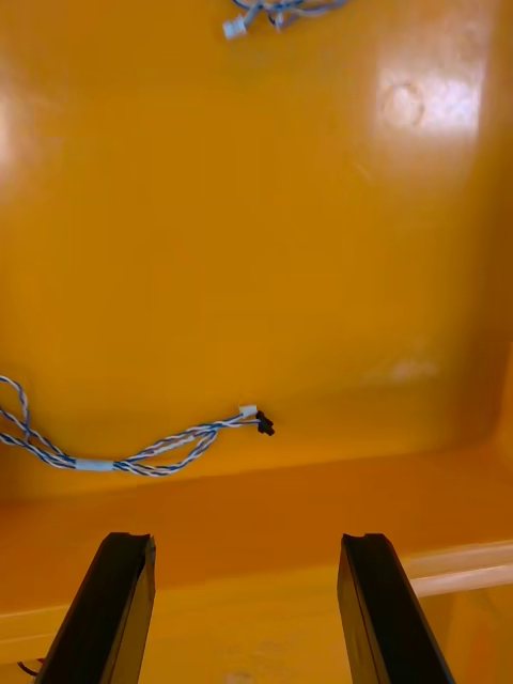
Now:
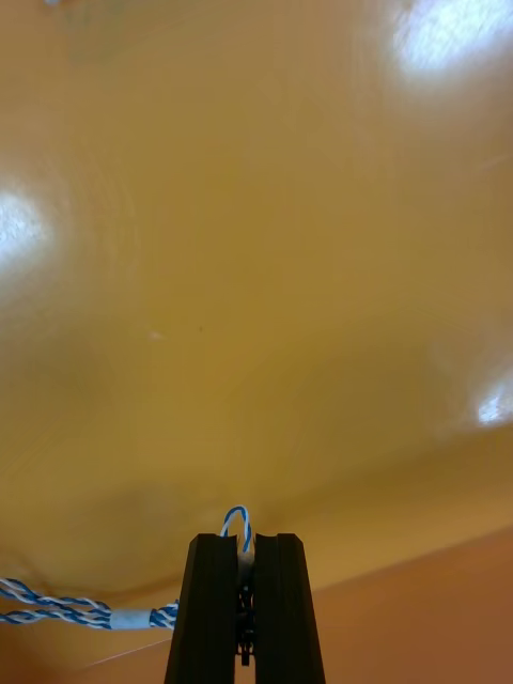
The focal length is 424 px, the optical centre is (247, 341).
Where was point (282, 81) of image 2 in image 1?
[336, 142]
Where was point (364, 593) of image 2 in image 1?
[276, 481]
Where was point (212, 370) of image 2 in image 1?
[232, 301]
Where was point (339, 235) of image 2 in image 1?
[337, 242]
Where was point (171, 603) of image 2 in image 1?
[141, 461]
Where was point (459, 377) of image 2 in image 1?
[375, 352]
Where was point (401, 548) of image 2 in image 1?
[307, 457]
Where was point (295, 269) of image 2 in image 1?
[305, 254]
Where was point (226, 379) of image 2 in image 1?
[239, 310]
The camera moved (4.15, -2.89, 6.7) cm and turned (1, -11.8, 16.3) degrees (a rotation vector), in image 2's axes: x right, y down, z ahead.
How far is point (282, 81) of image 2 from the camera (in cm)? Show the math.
Match in image 1: (336, 142)
Lens distortion: small
With the camera's turn undone = (336, 142) rotated by (-1, 11.8, -16.3) degrees = (367, 110)
Disparity in x = 367 - 282 = 85 px
Pixels from centre = 367 - 247 = 120 px
Depth = (focal length * move right - pixels from centre * move ahead) / disparity = (424 * 4.15 - 120 * 6.7) / 85 = (1759.6 - 804) / 85 = 955.6 / 85 = 11.2 cm
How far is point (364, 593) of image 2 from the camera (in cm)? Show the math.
Match in image 1: (276, 481)
Lens distortion: small
With the camera's turn undone = (276, 481) rotated by (-1, 11.8, -16.3) degrees = (408, 469)
Disparity in y = 469 - 593 = -124 px
Pixels from centre = 469 - 341 = 128 px
Depth = (focal length * move down - pixels from centre * move ahead) / disparity = (424 * (-2.89) - 128 * 6.7) / (-124) = (-1225.36 - 857.6) / (-124) = -2082.96 / (-124) = 16.8 cm
